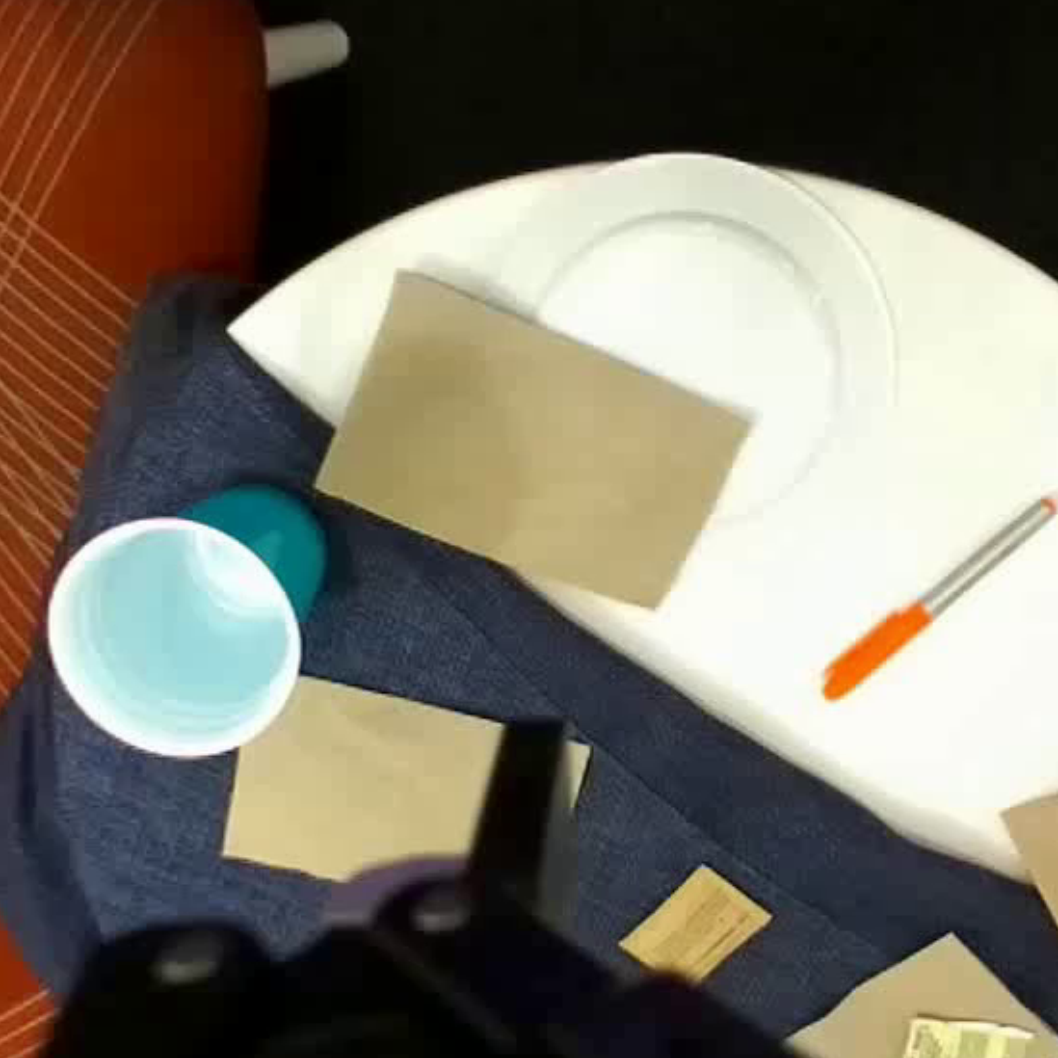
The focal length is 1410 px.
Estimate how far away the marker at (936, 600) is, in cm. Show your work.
True size ≈ 13.6 cm
Edges: (824, 691), (1057, 504)
Size in pixels = √((1057 - 824)² + (691 - 504)²) = 299 px
Distance = focal length · true size / size in pixels = 1410 · 13.6 / 299 = 64.1 cm
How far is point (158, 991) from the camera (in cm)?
10.3
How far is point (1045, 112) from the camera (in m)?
1.264
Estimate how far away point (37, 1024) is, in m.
1.065
